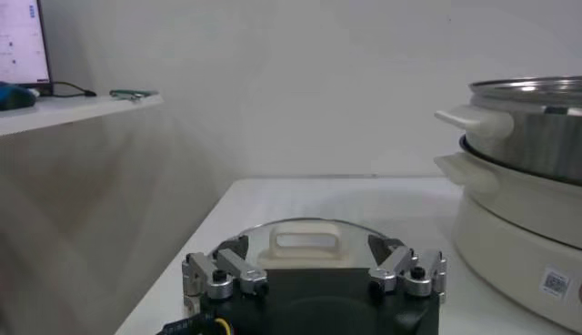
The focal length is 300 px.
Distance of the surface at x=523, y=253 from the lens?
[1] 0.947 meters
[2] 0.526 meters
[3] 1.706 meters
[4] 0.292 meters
[4] 0.292 meters
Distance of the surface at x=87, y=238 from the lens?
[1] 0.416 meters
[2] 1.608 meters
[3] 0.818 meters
[3] 0.818 meters
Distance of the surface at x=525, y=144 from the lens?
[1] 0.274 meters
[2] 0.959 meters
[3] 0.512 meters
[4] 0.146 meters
[1] 0.274 meters
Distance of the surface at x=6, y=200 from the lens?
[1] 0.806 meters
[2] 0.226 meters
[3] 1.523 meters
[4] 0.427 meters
[1] 0.806 meters
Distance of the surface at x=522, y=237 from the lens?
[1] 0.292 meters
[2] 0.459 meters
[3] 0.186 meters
[1] 0.292 meters
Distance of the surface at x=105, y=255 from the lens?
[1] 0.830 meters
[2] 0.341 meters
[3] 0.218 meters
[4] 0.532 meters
[1] 0.830 meters
